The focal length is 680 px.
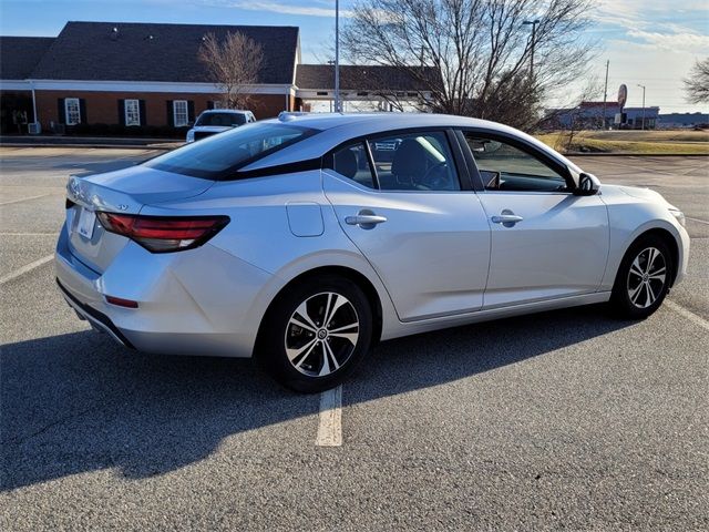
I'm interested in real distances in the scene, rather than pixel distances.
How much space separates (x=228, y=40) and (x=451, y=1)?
22.7 metres

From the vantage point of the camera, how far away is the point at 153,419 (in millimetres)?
3633

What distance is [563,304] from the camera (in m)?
4.98

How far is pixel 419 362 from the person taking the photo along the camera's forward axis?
15.0 feet

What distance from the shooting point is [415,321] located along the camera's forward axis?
430 cm

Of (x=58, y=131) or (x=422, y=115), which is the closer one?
(x=422, y=115)

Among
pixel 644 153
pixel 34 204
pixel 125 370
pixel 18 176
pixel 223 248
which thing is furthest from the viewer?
pixel 644 153

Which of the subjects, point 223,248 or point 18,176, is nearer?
point 223,248

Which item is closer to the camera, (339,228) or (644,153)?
(339,228)

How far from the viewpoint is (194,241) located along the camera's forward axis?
3.48 meters

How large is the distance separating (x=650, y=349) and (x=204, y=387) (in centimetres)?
314

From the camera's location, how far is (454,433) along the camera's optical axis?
3551 millimetres

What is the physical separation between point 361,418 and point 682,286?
14.4ft

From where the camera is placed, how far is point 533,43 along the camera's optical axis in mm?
26078

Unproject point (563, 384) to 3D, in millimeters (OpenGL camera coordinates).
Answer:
(1305, -737, -4230)

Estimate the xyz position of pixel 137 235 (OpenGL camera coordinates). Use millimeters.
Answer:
(-1119, 157, -3498)

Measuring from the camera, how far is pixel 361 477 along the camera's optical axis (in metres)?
3.12

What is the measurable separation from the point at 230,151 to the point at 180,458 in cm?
191

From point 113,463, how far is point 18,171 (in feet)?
61.4

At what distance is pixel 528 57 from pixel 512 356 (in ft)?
79.2

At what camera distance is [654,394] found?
4117 mm

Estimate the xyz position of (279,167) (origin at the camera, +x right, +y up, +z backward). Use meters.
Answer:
(-0.43, 0.56, -3.87)

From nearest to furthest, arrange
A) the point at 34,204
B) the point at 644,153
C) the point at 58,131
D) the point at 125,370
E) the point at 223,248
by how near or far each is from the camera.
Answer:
the point at 223,248
the point at 125,370
the point at 34,204
the point at 644,153
the point at 58,131
